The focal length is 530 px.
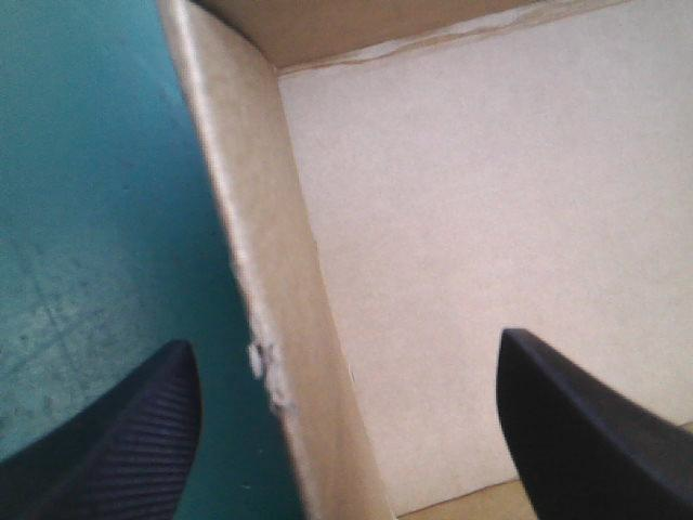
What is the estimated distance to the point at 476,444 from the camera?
20.5 centimetres

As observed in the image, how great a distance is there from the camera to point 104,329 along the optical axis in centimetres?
18.8

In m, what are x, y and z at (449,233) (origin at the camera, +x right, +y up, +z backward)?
(0.039, 0.000, -0.192)

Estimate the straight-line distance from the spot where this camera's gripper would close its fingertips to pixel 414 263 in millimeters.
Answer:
79

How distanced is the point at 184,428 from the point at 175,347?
16 millimetres

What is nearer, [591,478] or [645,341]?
[591,478]

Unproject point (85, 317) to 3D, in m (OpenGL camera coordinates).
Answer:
(-0.089, -0.029, -0.187)

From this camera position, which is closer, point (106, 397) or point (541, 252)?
point (106, 397)

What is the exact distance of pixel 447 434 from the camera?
0.20m

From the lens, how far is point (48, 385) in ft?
0.62

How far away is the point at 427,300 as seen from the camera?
195 millimetres

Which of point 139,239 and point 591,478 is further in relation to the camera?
point 139,239

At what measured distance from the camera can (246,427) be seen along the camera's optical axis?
19.9 cm

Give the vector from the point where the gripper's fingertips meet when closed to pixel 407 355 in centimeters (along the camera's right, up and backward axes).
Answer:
(2.2, -1.4, -7.7)

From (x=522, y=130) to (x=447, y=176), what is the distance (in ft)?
0.10

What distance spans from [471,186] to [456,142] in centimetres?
1.7

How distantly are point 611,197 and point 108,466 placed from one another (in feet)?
0.60

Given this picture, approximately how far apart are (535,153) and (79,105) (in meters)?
0.16

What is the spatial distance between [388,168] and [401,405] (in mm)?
88

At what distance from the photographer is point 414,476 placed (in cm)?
20.4

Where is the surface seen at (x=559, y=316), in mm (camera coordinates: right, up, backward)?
(81, -31, -201)

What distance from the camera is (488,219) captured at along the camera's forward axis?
193 millimetres

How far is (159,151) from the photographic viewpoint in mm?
181

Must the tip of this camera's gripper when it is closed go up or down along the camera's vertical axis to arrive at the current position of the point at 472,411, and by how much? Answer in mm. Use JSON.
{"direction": "down", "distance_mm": 35}

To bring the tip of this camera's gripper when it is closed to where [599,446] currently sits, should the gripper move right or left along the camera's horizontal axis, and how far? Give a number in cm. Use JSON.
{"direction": "right", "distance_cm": 3.5}
